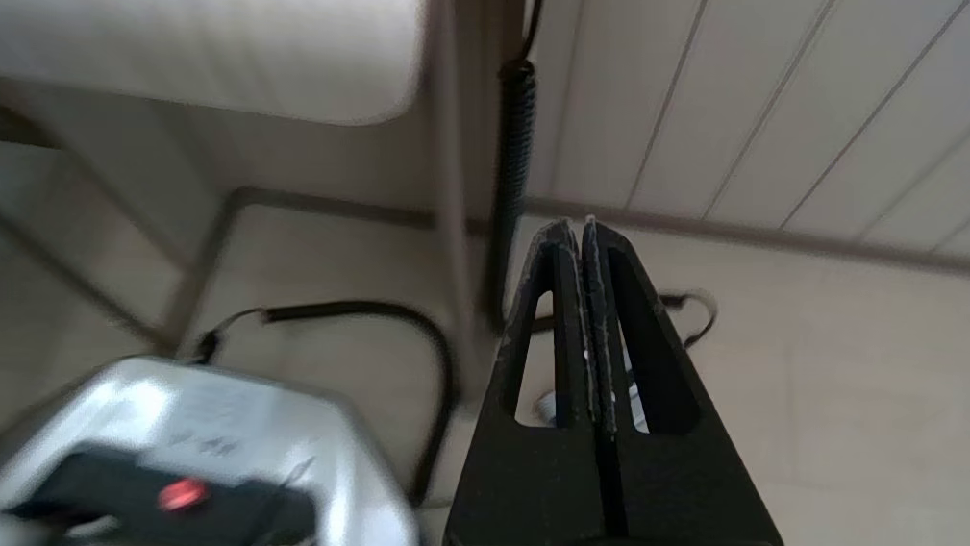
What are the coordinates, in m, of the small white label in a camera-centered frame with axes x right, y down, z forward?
-0.344, 0.180, 0.660
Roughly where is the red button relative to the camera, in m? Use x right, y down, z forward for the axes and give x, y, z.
-0.346, 0.231, 0.615
